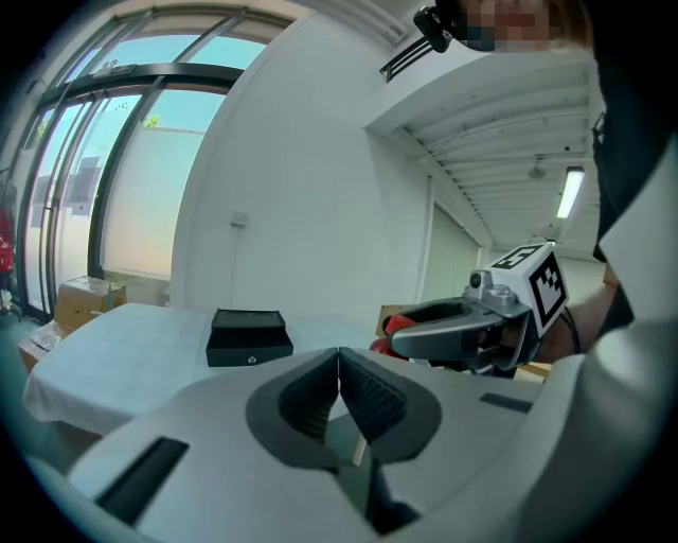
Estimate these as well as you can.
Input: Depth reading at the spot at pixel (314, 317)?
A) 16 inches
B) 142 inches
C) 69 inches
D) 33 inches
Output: D
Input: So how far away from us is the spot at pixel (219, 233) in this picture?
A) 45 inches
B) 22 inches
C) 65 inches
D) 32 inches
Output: D
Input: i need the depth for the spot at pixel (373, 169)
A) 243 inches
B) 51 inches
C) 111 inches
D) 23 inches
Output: B
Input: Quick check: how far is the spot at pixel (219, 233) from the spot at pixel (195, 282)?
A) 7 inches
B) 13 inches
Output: B
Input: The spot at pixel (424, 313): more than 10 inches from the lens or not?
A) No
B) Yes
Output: A
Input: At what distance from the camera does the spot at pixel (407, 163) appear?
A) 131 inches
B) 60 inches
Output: B
